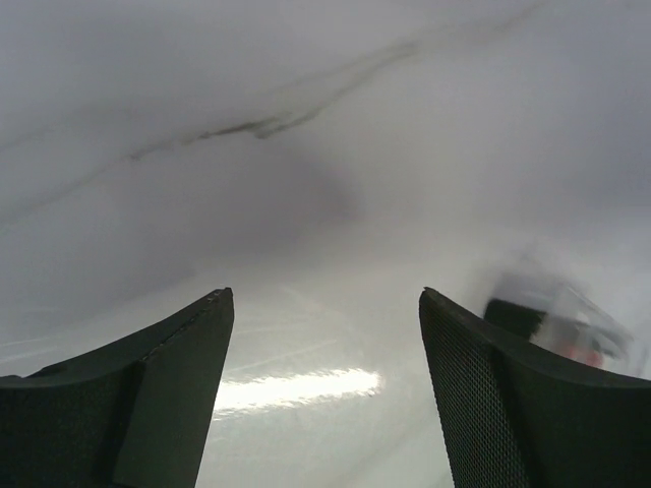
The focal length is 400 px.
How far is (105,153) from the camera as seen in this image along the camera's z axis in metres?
0.14

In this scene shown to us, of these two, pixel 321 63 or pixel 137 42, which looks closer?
pixel 137 42

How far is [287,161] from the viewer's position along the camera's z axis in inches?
6.80

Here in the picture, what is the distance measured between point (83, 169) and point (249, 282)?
2.98 inches

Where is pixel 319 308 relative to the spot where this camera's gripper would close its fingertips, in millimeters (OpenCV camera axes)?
(4, 12, 39)

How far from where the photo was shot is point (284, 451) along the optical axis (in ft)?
0.63

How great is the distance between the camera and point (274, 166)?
0.560 feet

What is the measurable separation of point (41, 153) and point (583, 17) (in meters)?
0.29

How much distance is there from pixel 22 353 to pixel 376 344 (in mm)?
150

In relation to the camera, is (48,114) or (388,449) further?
(388,449)

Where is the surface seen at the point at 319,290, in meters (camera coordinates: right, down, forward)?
(-0.003, 0.021, 0.188)

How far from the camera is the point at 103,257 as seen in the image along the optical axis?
0.15 meters

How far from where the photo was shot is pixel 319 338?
0.19 m

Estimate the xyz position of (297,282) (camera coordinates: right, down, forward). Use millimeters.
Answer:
(-13, 17, 182)

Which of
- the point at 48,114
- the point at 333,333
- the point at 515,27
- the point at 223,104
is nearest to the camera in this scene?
the point at 48,114

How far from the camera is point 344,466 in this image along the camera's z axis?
20.7 cm

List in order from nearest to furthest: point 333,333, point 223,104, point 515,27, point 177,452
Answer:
point 177,452 < point 223,104 < point 333,333 < point 515,27

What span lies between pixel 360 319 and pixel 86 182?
13.2 centimetres

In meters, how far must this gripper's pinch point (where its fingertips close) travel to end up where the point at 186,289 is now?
0.05

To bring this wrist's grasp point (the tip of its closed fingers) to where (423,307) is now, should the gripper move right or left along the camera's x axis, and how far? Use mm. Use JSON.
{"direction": "right", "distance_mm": 41}

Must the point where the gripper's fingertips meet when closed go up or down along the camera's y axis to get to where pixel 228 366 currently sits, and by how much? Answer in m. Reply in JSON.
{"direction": "down", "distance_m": 0.035}

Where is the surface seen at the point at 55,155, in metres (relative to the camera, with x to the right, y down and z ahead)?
(-0.094, -0.032, 0.137)

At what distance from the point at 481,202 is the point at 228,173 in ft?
0.46

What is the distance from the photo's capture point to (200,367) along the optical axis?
0.11 meters

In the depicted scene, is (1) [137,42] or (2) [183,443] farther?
(1) [137,42]

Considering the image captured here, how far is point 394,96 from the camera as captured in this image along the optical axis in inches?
7.50

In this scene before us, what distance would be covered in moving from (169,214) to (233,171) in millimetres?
31
